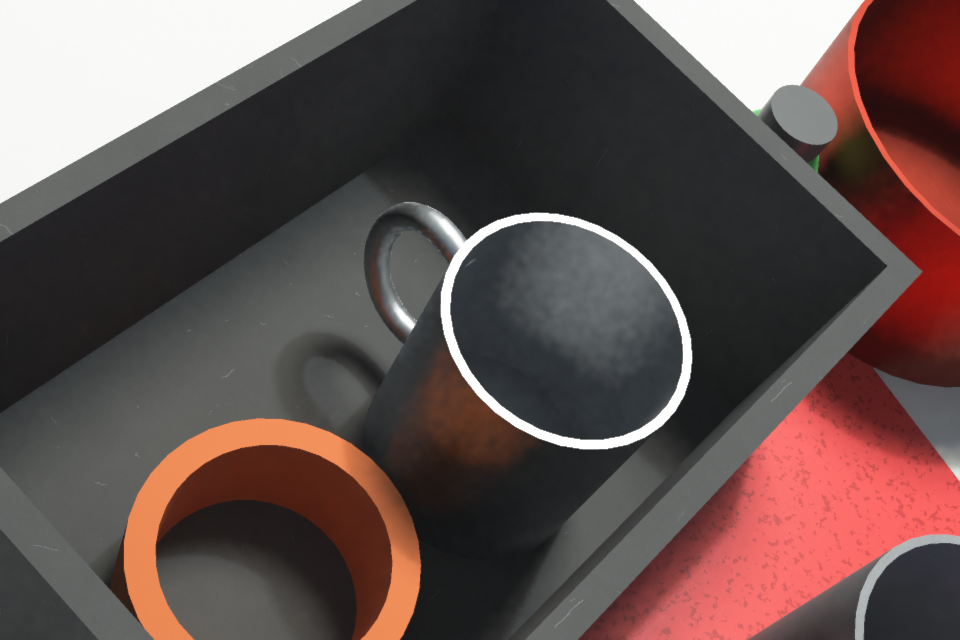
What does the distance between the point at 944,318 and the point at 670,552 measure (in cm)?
15.8

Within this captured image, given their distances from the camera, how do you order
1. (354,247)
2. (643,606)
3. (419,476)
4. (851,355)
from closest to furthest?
(419,476)
(643,606)
(354,247)
(851,355)

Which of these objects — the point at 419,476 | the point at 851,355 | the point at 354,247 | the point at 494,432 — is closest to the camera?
the point at 494,432

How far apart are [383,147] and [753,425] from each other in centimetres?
21.8

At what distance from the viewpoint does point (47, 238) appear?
1.338 feet

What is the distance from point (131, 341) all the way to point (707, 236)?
0.224m

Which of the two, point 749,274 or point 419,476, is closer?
point 419,476

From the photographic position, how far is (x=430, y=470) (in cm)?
47.6

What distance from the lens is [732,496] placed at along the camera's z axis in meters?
0.570

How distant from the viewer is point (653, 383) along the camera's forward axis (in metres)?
0.484

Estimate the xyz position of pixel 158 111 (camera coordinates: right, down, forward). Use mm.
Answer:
(-133, -86, 573)

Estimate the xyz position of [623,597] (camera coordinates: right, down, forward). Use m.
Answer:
(0.055, 0.106, 0.531)

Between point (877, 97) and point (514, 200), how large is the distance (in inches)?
8.77

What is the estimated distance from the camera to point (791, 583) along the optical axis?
1.831 ft

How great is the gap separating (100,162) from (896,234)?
32.5cm

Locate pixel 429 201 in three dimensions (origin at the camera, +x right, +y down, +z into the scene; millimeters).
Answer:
(-22, -50, 591)

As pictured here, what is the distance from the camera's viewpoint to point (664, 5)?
2.312 ft

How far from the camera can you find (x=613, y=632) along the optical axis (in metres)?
0.522

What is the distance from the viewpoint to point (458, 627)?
1.641 ft

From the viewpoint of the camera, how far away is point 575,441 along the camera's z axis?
1.423ft

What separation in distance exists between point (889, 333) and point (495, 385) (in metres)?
0.183

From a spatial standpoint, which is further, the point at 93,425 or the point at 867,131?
the point at 867,131
